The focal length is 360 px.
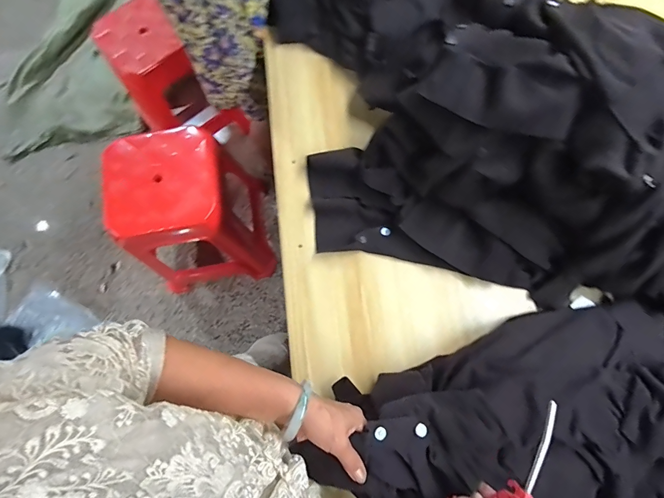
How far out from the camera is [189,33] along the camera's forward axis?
77.2cm

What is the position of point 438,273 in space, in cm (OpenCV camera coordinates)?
(20.2, 4.7, 68.1)

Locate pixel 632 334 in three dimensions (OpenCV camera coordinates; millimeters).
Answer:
(469, 134, 561)

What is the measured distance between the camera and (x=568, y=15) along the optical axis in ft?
1.60

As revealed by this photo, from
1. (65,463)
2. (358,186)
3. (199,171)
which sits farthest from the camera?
(199,171)

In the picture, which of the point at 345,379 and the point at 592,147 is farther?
the point at 345,379

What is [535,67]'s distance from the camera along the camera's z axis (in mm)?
481

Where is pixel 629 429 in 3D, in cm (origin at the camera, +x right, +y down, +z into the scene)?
(41.2, 25.1, 49.8)

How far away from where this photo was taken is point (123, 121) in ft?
5.19

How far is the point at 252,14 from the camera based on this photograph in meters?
0.77

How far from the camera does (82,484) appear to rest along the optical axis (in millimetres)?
215

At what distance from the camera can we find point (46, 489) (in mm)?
203

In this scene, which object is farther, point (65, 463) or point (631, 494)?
point (631, 494)

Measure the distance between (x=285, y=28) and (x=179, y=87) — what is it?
838mm

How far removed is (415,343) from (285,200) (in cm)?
36.7

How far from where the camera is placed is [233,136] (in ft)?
4.99

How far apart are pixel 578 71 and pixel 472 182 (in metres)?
0.19

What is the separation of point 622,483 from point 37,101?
7.436 ft

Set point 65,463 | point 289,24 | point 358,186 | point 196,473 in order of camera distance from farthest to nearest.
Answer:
point 289,24
point 358,186
point 196,473
point 65,463

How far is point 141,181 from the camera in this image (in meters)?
0.97

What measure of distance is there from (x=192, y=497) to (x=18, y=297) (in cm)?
160.9

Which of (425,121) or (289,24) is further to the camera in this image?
(289,24)

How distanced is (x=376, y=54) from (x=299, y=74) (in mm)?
172
